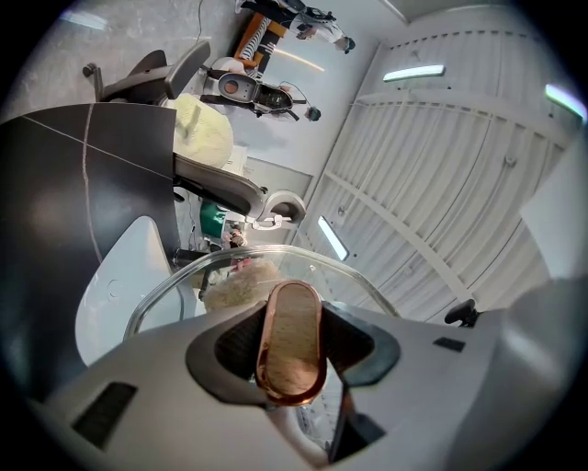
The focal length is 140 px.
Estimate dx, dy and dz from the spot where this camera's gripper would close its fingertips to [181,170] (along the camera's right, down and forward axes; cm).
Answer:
(-29.2, -21.1, 16.9)

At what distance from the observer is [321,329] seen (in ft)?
0.28

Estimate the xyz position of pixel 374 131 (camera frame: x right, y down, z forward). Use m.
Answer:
(1.600, -1.994, 2.129)

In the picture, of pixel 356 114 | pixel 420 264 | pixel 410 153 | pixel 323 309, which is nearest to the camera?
pixel 323 309

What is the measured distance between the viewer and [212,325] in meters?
0.06

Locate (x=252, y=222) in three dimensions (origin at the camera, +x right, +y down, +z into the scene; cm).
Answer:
(-15.5, -3.9, 51.4)

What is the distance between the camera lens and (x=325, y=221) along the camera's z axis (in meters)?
2.75

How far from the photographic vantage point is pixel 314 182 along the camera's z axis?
3.56 metres

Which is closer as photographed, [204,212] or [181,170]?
[181,170]

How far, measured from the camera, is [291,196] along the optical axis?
0.46m

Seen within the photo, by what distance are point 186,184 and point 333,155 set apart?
133.25 inches

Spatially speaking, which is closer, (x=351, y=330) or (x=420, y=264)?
(x=351, y=330)

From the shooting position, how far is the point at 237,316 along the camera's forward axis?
0.245ft

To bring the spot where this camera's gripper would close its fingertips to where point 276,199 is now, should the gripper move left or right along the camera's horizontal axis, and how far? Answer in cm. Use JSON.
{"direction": "left", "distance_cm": 6.1}

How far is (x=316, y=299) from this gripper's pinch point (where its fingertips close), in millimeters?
13

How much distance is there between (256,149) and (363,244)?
113.47 inches

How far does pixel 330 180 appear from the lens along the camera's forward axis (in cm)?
335.0

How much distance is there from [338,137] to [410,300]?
3498 millimetres

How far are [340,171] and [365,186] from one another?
941mm

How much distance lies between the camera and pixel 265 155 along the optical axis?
9.357 ft

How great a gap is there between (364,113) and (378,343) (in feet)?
12.84

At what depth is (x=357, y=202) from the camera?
2.42 metres

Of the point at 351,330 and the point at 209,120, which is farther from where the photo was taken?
the point at 209,120

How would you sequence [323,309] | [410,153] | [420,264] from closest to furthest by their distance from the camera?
[323,309] → [420,264] → [410,153]

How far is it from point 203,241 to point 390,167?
14.004ft

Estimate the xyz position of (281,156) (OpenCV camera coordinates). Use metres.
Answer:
(-0.263, -1.751, 2.965)

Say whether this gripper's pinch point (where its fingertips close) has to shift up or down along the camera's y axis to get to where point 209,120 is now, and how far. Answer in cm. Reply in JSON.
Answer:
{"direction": "up", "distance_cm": 64.8}
